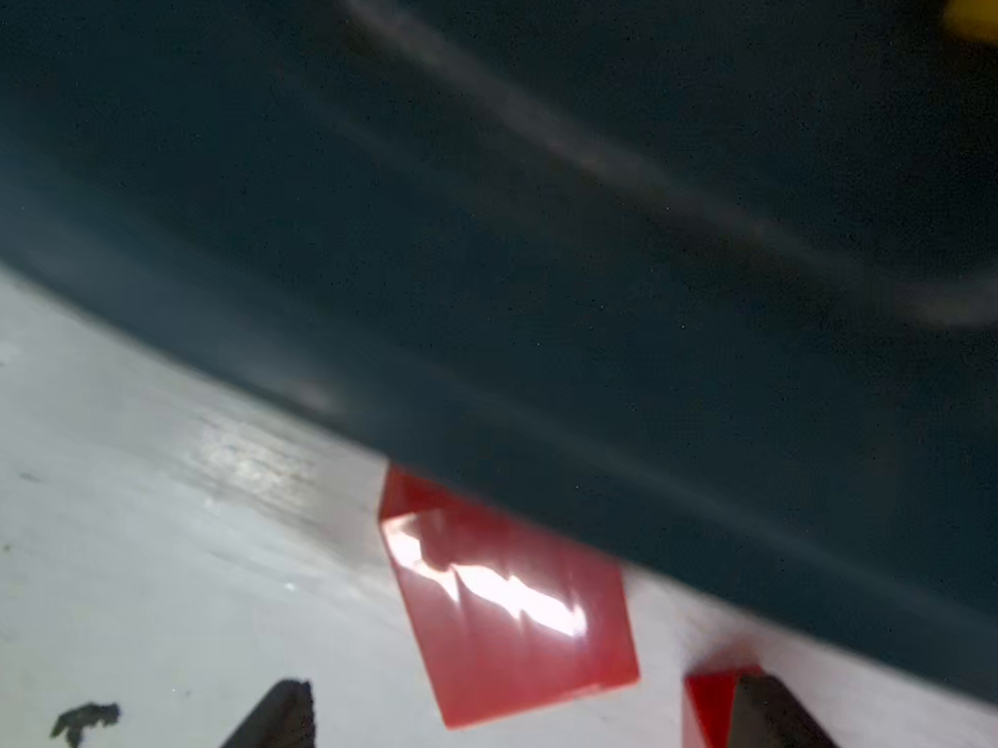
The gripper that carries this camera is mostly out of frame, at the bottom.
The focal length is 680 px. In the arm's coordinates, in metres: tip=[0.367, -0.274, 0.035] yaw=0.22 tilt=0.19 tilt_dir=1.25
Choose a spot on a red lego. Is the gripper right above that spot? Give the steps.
Red lego: at (517, 608)
Where the gripper would land: (527, 679)
Error right in the picture ≈ -0.001 m
Error up in the picture ≈ 0.013 m
Picture right, in the arm's axes = (cos(yaw), sin(yaw)) = (cos(0.22), sin(0.22)) = (0.976, 0.218)
Picture up, in the arm's axes = (-sin(yaw), cos(yaw)) = (-0.218, 0.976)
Move = error right × picture right + error up × picture up = -0.001 × (0.976, 0.218) + 0.013 × (-0.218, 0.976) = (-0.004, 0.012) m
Target = tip + move = (0.367, -0.274) + (-0.004, 0.012) = (0.363, -0.262) m
Distance to move = √((-0.004)² + 0.012²) = 0.013 m
Lined up (within 0.02 m)? 0.013 < 0.02, so yes
